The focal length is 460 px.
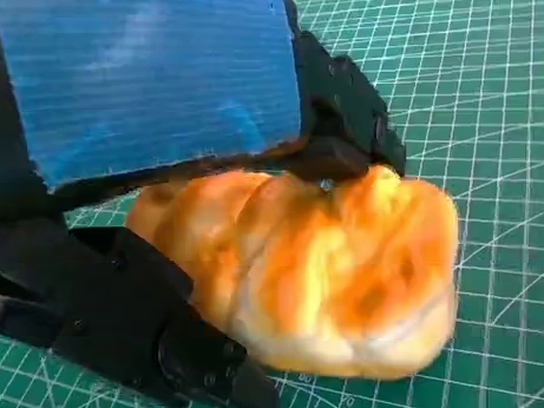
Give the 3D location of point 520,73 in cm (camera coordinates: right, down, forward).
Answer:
(10.7, -5.6, 19.6)

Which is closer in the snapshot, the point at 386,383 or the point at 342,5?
the point at 386,383

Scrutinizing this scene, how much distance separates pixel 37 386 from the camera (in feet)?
0.57

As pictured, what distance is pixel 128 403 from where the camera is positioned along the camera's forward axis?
0.16 meters

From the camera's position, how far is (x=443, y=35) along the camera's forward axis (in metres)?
0.23

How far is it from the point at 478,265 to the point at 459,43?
126 millimetres

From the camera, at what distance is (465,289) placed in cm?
14.2

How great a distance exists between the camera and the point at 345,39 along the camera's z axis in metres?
0.25

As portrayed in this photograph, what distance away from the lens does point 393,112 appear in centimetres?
20.5

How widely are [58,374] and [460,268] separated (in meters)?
0.15

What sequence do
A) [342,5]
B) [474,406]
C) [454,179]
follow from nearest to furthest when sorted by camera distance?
[474,406]
[454,179]
[342,5]

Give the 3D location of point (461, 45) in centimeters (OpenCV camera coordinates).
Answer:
(9.1, -7.6, 22.0)

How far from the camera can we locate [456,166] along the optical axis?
6.88 inches

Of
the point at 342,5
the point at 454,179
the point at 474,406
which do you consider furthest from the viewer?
the point at 342,5

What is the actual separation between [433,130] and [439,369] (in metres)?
0.10

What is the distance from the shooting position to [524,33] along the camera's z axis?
0.21 m

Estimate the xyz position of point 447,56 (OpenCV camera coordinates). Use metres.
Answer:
(0.083, -0.070, 0.218)

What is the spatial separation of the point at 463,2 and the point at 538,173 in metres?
0.12

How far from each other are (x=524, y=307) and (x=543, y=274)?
13 millimetres

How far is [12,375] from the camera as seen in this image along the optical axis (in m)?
0.18

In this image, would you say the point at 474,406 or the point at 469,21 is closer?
the point at 474,406

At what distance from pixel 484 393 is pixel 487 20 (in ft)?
0.60
